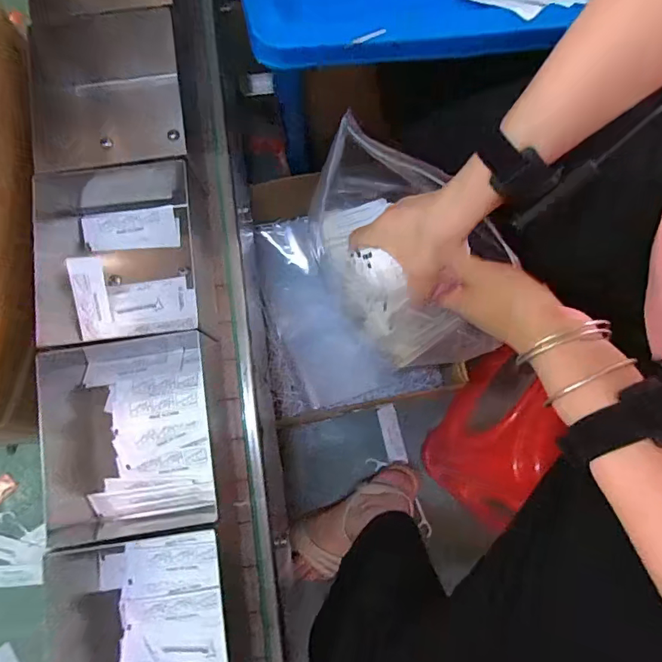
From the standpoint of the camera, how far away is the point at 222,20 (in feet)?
1.96

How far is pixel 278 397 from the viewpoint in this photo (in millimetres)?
663

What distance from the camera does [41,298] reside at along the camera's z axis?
0.42m

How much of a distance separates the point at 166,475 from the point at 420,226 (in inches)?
12.30

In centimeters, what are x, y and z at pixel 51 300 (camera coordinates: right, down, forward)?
(-26.5, -2.9, 42.1)

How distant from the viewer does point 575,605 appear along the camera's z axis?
34.1 centimetres

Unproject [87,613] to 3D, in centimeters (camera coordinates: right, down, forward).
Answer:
(-21.5, 24.9, 39.2)

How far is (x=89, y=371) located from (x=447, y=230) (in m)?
0.35

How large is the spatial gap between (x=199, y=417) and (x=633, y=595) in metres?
0.37

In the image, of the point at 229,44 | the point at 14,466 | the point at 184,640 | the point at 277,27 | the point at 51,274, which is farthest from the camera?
the point at 14,466

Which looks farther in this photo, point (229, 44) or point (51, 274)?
point (229, 44)

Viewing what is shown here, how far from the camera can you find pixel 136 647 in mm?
381

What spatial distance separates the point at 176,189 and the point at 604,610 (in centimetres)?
52.1

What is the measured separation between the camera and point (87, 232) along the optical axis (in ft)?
1.47

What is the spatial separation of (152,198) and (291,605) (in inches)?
20.66

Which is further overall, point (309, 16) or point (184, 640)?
point (184, 640)

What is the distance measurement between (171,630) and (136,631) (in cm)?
3.0

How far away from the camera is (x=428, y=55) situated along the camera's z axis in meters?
0.35

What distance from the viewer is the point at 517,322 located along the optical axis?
0.29 metres

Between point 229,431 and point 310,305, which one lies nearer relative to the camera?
point 229,431

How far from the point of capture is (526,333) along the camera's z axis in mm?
289

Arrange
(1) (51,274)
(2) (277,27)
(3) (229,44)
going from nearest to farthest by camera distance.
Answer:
1. (2) (277,27)
2. (1) (51,274)
3. (3) (229,44)

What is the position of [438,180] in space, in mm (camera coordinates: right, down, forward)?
(96, -135, 398)
